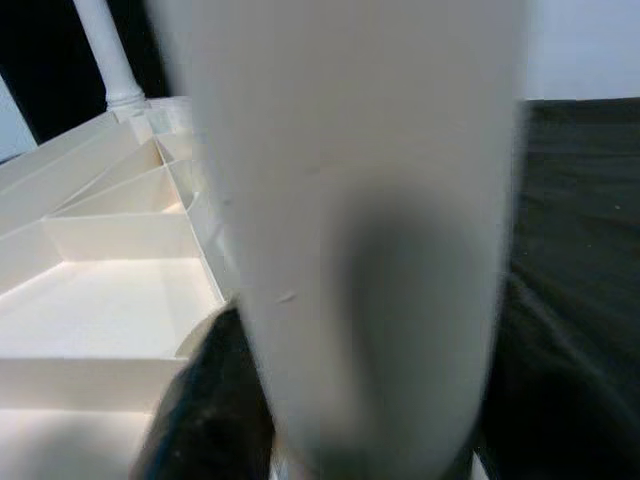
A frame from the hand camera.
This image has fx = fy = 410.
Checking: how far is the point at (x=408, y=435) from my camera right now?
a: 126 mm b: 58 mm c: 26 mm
b
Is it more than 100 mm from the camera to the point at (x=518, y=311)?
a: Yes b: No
b
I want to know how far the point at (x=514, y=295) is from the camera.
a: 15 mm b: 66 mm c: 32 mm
b
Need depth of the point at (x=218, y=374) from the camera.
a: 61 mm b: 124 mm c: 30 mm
a
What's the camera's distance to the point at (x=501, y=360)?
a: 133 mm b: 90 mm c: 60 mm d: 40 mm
c
